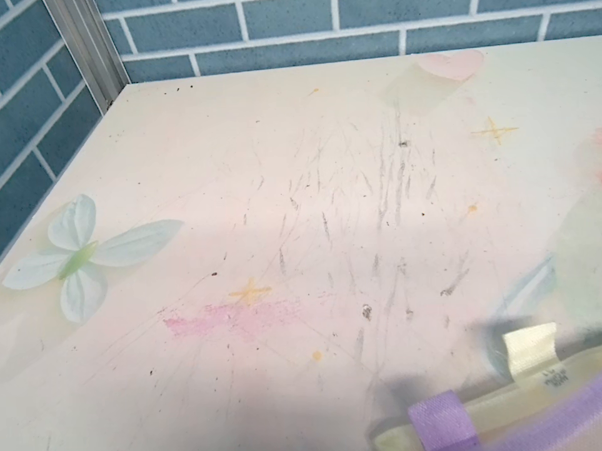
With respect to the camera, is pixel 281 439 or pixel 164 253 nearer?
pixel 281 439

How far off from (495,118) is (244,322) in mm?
222

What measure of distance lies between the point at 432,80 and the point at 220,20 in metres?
0.218

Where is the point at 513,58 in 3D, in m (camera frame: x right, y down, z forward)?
(0.177, -0.130, 0.358)

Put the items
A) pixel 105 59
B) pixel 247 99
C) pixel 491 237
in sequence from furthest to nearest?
1. pixel 105 59
2. pixel 247 99
3. pixel 491 237

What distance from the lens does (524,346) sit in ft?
0.610

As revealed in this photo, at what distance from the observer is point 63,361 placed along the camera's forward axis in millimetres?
221

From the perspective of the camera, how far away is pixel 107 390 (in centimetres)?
20.5

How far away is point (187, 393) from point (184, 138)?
210 mm

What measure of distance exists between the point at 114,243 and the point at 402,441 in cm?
20.8

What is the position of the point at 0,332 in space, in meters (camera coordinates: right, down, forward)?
(-0.176, 0.059, 0.240)

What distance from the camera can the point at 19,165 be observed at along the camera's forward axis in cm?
37.2

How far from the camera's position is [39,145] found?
0.394 metres

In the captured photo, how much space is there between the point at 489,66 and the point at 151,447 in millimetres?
353

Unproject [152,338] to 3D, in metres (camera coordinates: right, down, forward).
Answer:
(-0.080, 0.057, 0.222)

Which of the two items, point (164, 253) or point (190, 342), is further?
point (164, 253)

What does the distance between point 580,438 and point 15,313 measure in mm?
293

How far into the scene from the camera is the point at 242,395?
193mm

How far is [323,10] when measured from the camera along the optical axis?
15.93 inches

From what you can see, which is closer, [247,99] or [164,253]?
[164,253]

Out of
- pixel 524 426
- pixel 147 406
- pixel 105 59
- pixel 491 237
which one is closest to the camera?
pixel 524 426

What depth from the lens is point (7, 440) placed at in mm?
196

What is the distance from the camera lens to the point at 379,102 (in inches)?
13.34
